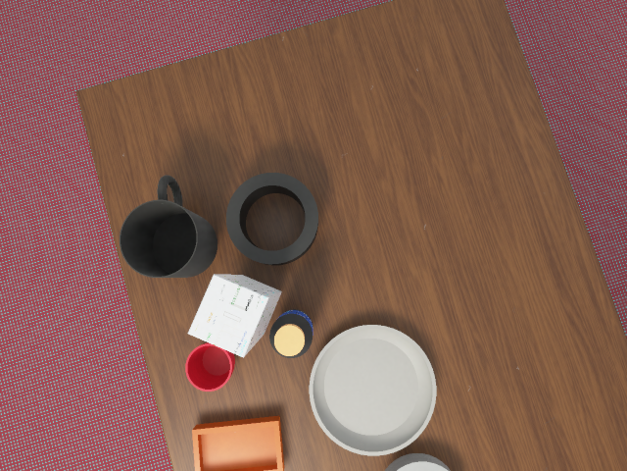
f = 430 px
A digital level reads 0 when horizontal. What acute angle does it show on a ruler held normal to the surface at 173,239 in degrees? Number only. 90
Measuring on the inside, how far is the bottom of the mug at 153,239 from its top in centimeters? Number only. 8.9
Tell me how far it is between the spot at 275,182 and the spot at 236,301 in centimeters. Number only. 17.1
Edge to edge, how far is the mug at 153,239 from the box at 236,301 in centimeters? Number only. 4.1
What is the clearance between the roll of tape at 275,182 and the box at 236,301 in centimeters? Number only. 2.2
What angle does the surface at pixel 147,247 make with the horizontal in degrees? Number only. 89
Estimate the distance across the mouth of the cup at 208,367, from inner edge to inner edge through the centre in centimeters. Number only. 4.8
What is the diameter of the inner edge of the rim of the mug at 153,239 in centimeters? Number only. 7.9
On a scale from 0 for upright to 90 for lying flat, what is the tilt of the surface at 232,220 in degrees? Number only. 90
